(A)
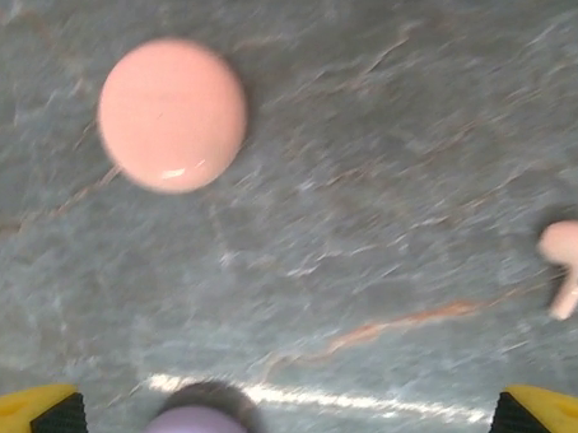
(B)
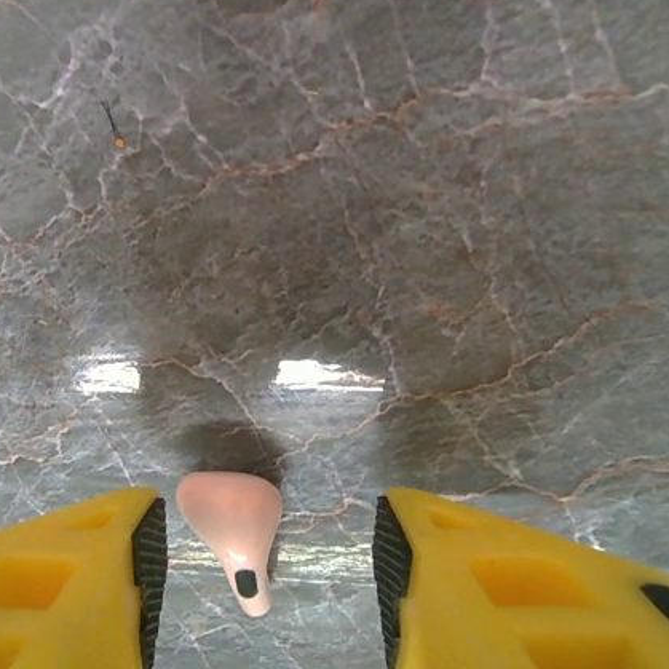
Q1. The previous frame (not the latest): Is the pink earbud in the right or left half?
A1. right

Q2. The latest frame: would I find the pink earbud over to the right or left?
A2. left

